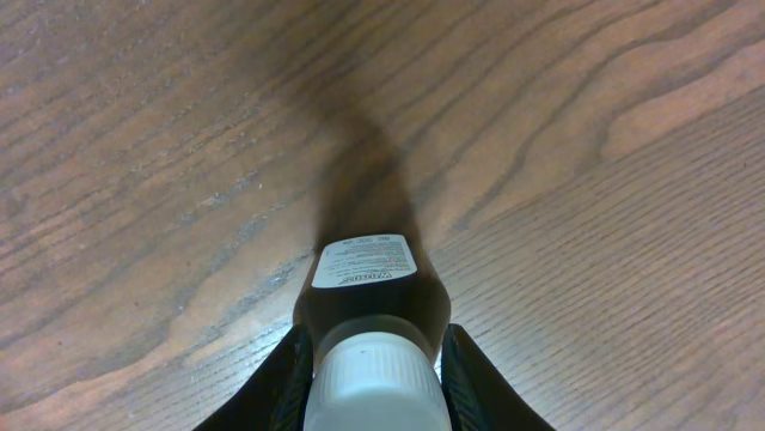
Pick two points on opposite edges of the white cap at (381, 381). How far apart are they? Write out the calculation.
Actual size: about 2.5 cm
Endpoints: (313, 381), (438, 381)
Apparent size = 438 - 313 = 125 px
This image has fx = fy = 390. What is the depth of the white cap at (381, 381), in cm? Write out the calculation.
Distance from the camera = focal length * actual size / apparent size = 390 * 2.5 / 125 = 7.8 cm
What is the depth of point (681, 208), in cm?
18.5
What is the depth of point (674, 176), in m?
0.182
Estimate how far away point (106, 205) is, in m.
0.171
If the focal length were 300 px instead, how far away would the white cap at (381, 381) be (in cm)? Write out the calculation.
Distance from the camera = focal length * actual size / apparent size = 300 * 2.5 / 125 = 6.0 cm
